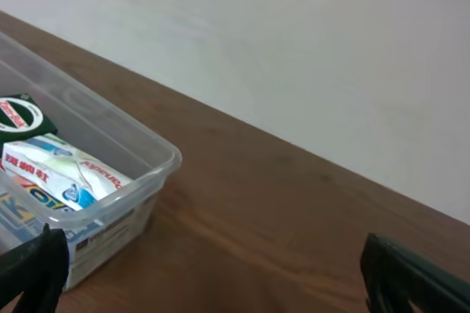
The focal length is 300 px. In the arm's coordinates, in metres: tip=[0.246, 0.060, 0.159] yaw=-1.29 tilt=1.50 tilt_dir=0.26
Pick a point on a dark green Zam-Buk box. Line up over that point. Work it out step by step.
Dark green Zam-Buk box: at (5, 119)
Spot straight below the gripper: below the picture
Gap right in the picture ≈ -0.187 m
Gap up in the picture ≈ 0.202 m
Picture right, in the arm's axes = (cos(yaw), sin(yaw)) = (cos(-1.29), sin(-1.29)) = (0.277, -0.961)
Picture up, in the arm's axes = (-sin(yaw), cos(yaw)) = (0.961, 0.277)
Move = gap right · picture right + gap up · picture up = -0.187 · (0.277, -0.961) + 0.202 · (0.961, 0.277) = (0.142, 0.236) m
New position = tip + move = (0.246, 0.060) + (0.142, 0.236) = (0.388, 0.296) m
Length of the move = √(0.142² + 0.236²) = 0.275 m
Lined up already (within 0.02 m)? 0.275 ≥ 0.02, so no
